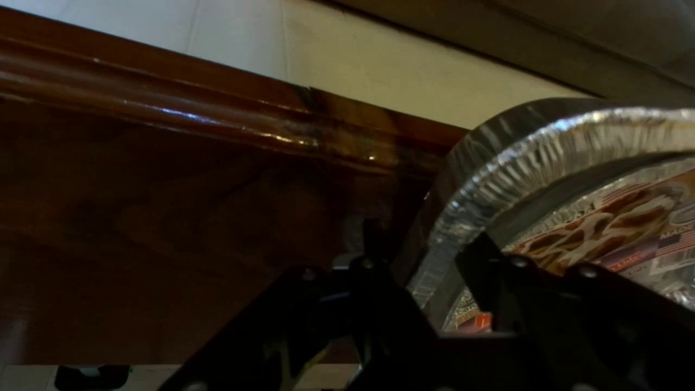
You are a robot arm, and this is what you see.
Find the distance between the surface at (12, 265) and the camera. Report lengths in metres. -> Depth: 0.210 m.
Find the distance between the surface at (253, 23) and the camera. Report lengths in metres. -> Depth: 0.406 m.
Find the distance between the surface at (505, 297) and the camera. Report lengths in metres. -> Depth: 0.122 m.
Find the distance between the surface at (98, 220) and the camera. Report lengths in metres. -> Depth: 0.195 m.
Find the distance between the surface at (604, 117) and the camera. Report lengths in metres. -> Depth: 0.101 m.
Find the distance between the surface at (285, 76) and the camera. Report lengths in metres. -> Depth: 0.368 m.
